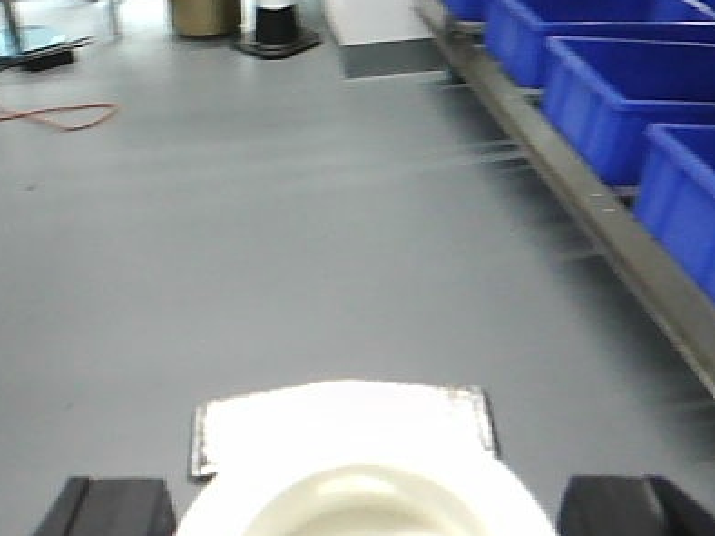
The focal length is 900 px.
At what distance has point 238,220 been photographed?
7.687ft

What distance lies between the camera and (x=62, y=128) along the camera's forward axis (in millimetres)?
2823

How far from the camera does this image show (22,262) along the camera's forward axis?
2.071 meters

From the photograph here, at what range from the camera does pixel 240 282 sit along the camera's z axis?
2092 millimetres

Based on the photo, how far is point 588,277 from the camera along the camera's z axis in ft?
6.815

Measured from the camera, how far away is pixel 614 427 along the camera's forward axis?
5.293 ft

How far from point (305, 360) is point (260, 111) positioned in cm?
138.7

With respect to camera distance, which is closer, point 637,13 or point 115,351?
point 115,351

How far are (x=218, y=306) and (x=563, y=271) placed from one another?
31.07 inches

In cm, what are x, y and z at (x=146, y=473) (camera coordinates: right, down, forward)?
(-36.7, 35.7, 155.3)

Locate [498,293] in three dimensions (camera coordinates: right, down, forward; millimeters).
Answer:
(311, 57, 1981)

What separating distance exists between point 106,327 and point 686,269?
45.18 inches

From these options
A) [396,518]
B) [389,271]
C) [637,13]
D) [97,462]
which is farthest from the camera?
[637,13]

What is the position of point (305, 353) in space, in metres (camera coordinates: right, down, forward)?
(-0.110, 0.181, 1.890)

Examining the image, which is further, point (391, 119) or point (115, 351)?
point (391, 119)

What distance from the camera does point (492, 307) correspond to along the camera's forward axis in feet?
6.313

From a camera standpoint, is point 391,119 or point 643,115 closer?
point 643,115

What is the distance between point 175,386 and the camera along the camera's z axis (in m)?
1.787

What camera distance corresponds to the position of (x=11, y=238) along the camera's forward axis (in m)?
2.167

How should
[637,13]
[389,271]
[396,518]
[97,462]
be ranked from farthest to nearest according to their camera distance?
1. [637,13]
2. [389,271]
3. [97,462]
4. [396,518]

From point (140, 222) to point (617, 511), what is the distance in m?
2.253

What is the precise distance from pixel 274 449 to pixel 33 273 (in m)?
2.048

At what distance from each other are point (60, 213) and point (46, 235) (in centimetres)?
12.6
